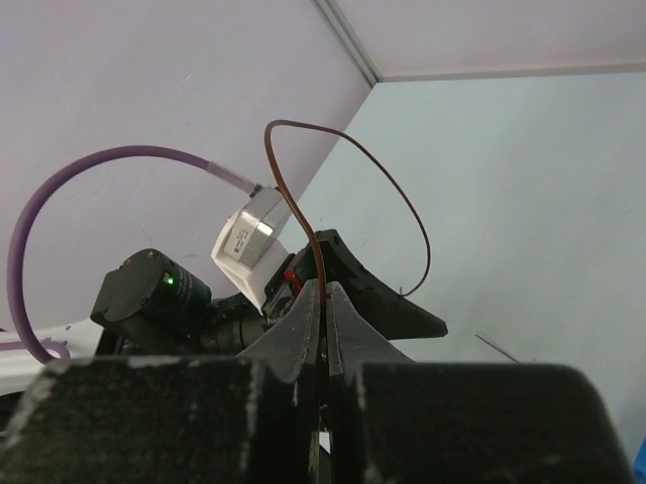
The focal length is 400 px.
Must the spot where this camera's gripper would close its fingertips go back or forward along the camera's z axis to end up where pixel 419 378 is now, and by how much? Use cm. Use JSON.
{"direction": "back", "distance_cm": 11.6}

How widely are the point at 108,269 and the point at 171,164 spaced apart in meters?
0.23

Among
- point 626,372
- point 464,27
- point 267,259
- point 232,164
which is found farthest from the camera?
point 232,164

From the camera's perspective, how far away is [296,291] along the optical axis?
27.0 centimetres

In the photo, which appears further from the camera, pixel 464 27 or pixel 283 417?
pixel 464 27

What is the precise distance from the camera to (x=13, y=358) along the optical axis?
1.167 feet

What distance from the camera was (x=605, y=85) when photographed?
23.32 inches

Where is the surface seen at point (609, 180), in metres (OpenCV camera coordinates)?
(0.373, -0.084, 0.517)

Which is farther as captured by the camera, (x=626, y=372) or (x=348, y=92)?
(x=348, y=92)

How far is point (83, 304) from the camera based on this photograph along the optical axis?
0.72 m

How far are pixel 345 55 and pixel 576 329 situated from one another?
766 millimetres

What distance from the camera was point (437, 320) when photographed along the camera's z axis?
0.31 meters

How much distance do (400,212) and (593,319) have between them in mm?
342

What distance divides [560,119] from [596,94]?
59mm

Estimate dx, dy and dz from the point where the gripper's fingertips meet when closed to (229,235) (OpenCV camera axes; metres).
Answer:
(-0.061, -0.023, 0.100)

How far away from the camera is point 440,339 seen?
545mm

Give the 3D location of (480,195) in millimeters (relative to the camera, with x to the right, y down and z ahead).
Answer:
(243, -79, 624)

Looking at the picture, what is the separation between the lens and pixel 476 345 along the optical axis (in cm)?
51.3

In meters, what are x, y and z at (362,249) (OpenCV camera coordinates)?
(0.063, 0.009, 0.713)

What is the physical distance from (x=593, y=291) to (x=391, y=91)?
62.9 centimetres

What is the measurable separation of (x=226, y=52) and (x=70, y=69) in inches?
10.67

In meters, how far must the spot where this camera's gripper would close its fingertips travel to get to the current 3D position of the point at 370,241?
0.57

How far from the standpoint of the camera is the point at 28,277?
65.1 cm

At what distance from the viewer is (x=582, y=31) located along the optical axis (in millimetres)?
595

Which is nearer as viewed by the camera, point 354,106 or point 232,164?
point 232,164

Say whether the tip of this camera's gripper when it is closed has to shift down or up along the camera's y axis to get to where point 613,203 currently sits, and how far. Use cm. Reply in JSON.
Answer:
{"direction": "up", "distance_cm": 7.0}

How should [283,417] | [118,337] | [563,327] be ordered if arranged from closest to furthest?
[283,417] → [118,337] → [563,327]
